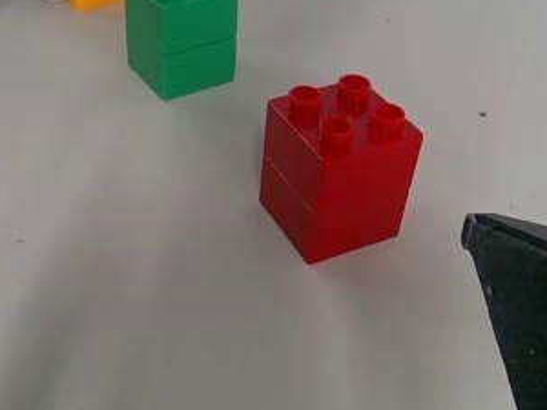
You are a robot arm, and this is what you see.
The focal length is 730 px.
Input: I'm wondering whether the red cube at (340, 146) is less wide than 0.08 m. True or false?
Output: true
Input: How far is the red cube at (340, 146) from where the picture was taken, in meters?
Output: around 0.179 m
